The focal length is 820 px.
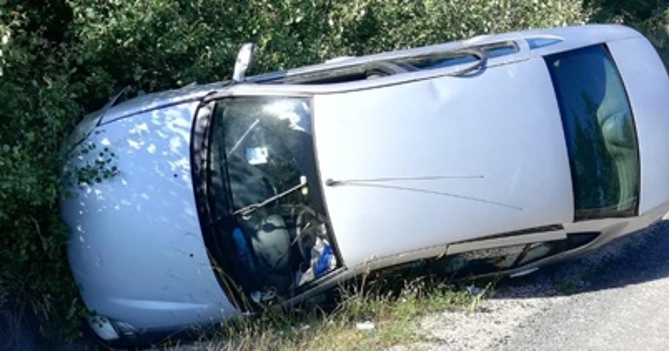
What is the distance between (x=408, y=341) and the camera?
521cm

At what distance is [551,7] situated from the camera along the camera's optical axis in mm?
14582

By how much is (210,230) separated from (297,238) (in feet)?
2.05

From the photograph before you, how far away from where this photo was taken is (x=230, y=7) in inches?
337

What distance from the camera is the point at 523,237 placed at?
5.79 metres

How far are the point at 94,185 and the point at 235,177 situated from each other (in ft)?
3.70

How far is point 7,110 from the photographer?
5.97 metres

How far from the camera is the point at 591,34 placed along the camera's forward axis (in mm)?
6493

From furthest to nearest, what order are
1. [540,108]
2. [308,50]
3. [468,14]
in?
[468,14], [308,50], [540,108]

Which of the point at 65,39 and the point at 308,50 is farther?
the point at 308,50

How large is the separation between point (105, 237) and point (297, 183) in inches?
60.5

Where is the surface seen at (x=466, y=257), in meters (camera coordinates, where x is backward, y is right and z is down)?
(-5.85, 0.93, 0.58)

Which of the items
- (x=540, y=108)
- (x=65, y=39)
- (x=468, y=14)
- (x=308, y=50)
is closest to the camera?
(x=540, y=108)

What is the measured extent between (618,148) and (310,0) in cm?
482

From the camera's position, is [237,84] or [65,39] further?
[65,39]

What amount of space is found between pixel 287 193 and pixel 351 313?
96 centimetres

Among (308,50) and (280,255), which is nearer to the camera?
(280,255)

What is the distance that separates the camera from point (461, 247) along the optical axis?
5.68 meters

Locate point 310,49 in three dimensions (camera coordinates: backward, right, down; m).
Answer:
(-9.41, -0.28, -1.43)

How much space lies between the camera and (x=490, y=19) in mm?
12366

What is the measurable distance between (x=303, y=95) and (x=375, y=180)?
31.8 inches

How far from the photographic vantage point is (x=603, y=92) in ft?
20.2

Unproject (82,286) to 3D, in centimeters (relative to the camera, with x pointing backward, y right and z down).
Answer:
(-628, -195, 86)
